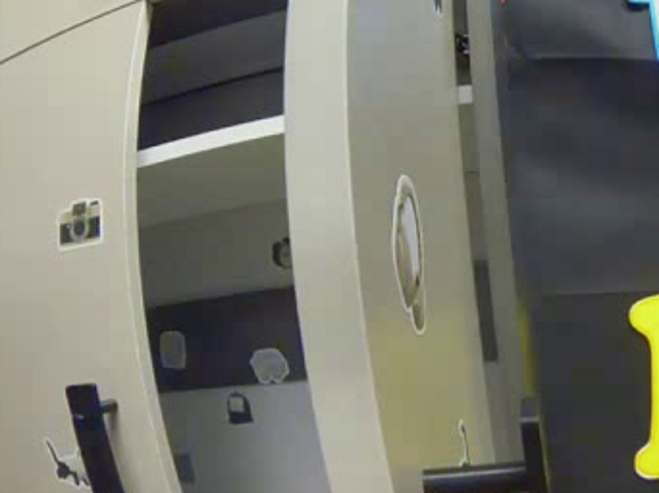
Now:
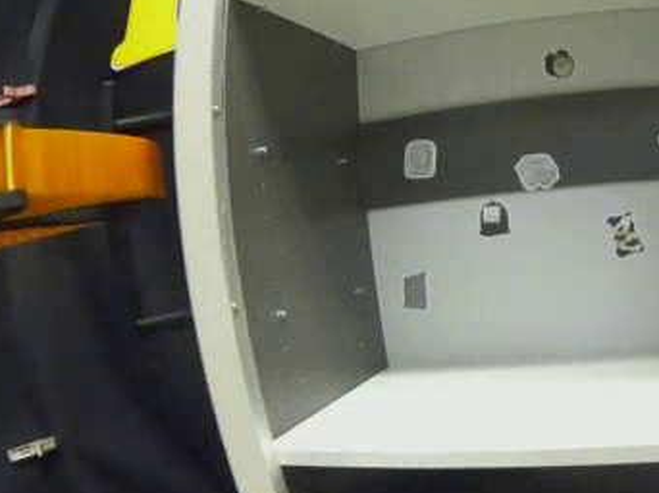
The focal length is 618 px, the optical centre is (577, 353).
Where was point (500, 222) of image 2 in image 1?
[243, 411]
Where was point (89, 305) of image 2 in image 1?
out of view
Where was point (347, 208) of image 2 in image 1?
hidden
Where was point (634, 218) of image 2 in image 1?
hidden
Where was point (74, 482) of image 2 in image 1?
out of view
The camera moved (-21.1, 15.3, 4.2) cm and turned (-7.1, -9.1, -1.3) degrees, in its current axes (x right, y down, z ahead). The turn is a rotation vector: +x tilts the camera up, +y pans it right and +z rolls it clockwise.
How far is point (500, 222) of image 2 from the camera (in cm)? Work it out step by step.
Match in image 1: (243, 411)
Lens distortion: too large to triangulate
Depth by eye ≈ 68.8 cm
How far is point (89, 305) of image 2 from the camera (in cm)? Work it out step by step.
Match in image 1: out of view, so can't triangulate
Depth by eye ≈ 78.6 cm
